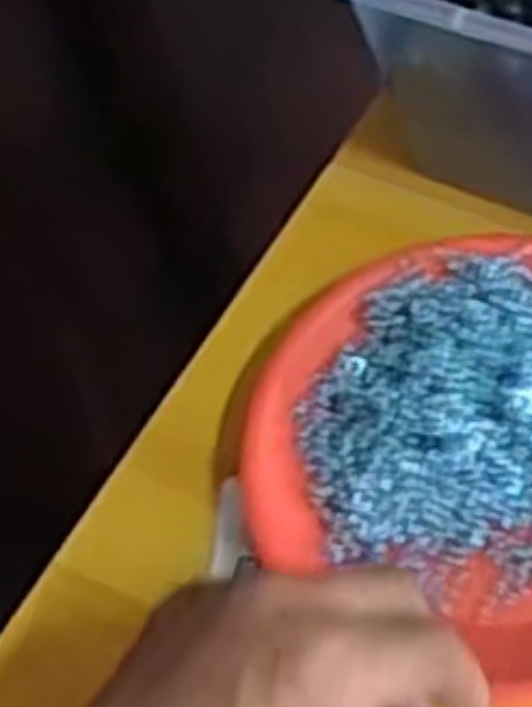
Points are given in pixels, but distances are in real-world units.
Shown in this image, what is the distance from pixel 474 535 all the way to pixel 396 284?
0.113m

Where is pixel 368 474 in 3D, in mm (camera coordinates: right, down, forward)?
(41, 47, 507)

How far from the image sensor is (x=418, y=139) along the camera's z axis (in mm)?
586

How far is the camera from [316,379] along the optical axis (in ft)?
1.747

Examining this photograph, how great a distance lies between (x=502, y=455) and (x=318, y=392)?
8.3cm

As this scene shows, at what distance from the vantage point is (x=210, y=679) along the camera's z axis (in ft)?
1.202

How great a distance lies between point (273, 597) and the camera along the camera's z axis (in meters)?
0.380

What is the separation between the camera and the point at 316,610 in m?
0.377

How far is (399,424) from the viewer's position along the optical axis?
50.5 cm

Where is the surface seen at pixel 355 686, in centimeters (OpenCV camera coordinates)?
(2.6, 9.2, 36.6)

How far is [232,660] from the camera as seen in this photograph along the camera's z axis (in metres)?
0.365

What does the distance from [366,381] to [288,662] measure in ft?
0.580

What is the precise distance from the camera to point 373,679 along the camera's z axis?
14.49 inches

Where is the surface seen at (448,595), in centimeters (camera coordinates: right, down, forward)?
(7.1, 9.2, 49.4)

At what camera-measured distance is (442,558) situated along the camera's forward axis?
19.80 inches

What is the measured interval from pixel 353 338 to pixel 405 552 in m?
0.092

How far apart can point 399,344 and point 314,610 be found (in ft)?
0.555
